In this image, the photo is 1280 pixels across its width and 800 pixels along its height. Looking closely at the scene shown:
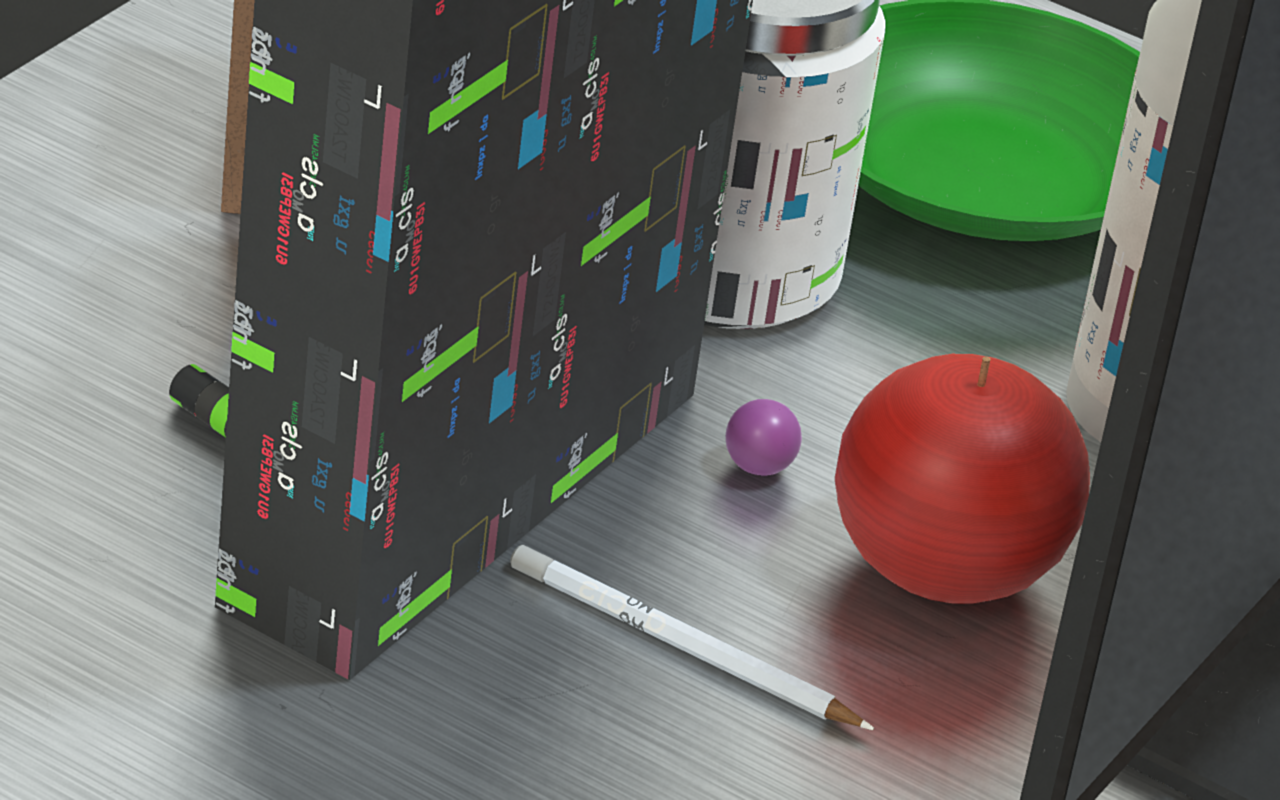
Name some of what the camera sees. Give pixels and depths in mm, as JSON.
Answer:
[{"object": "pencil", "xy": [683, 636], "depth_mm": 1273}]

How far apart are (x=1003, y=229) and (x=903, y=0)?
0.652ft

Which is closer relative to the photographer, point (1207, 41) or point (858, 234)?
point (1207, 41)

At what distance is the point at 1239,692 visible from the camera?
4.189ft

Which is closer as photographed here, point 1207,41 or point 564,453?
point 1207,41

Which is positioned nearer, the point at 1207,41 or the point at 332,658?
the point at 1207,41

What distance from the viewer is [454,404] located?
48.39 inches

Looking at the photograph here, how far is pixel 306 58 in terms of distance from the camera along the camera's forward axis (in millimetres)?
1135

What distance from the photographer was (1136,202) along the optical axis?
1340mm

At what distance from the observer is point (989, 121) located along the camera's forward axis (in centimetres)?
154.3

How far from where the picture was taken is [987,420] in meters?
1.270

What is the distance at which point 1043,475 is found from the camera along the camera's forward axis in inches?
50.01

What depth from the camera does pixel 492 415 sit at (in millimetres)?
1255

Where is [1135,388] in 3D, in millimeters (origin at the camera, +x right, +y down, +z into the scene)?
(114, -3, 930)

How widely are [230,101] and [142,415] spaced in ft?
0.434

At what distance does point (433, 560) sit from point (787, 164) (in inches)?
8.13

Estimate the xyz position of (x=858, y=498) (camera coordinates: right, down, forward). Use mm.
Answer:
(69, 31, 1283)
